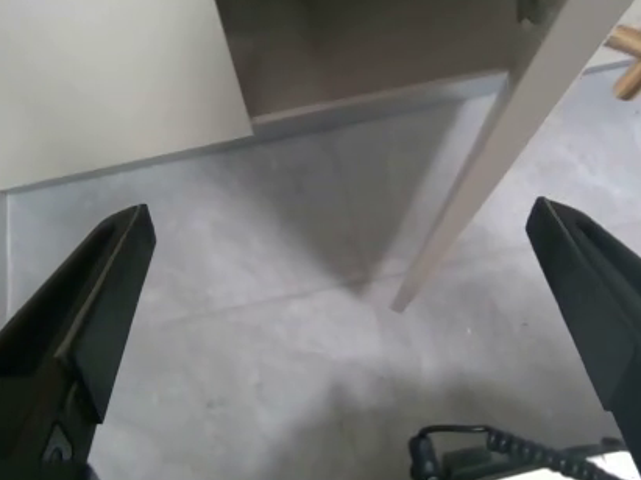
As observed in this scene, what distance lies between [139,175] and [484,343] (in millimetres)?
628

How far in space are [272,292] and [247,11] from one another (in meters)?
0.429

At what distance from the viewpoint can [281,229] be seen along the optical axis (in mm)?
832

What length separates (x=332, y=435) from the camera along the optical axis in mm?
730

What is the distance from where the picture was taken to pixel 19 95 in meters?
0.561

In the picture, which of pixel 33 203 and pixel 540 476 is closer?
pixel 540 476

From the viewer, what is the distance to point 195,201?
84.9cm

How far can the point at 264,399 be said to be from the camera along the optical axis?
0.749 meters

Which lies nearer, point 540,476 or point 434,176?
point 540,476

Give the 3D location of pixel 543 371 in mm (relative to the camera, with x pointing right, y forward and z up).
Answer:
(329, 751, -196)

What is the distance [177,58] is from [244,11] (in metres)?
0.230

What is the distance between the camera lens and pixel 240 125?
72.6cm

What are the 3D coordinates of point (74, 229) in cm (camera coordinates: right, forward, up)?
(-41.6, 83.7, 1.6)

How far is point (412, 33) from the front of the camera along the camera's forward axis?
2.465ft

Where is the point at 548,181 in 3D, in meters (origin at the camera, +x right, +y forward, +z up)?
(0.377, 0.846, 0.096)

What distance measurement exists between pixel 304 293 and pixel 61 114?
0.424 metres

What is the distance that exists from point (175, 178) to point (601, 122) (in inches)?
29.15

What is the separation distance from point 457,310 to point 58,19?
64.3cm

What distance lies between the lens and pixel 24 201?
845mm

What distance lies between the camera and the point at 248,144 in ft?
2.875

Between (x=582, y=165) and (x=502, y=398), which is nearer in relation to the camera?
(x=502, y=398)

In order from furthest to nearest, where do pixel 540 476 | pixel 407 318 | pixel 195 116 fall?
pixel 407 318 > pixel 195 116 > pixel 540 476

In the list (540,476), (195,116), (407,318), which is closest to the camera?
(540,476)
